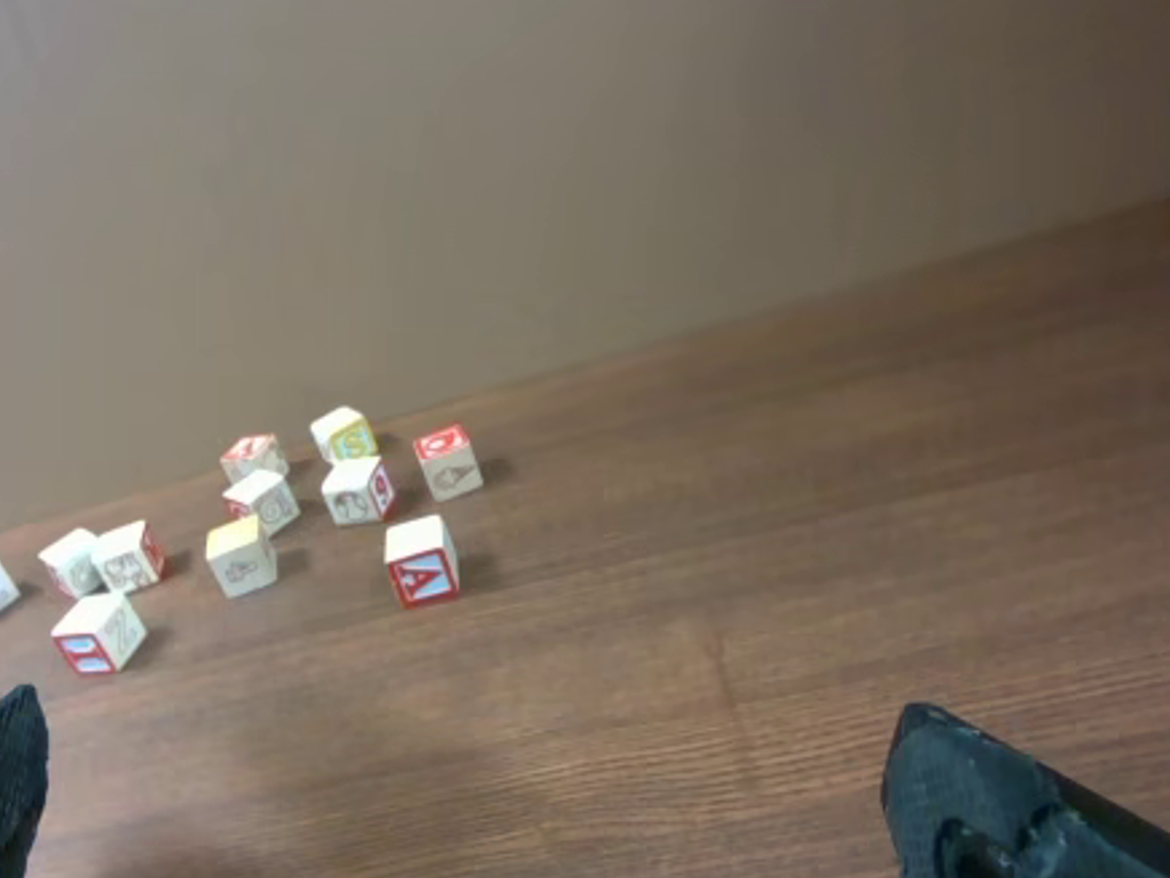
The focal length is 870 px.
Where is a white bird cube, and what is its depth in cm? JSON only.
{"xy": [95, 637], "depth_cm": 44.8}
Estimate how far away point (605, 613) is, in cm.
38.5
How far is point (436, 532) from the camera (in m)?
0.43
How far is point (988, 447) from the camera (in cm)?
40.7
